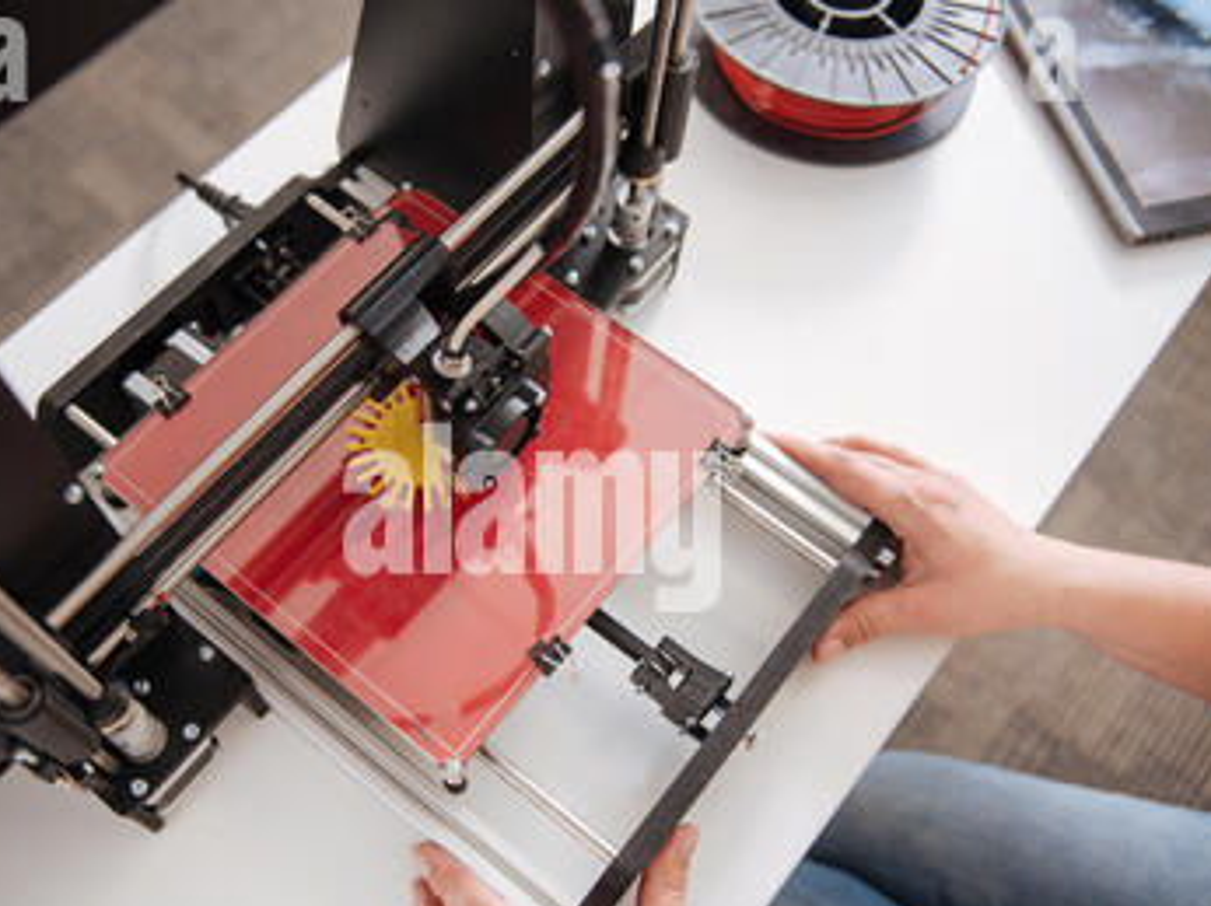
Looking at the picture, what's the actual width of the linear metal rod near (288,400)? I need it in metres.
approximately 0.007 meters
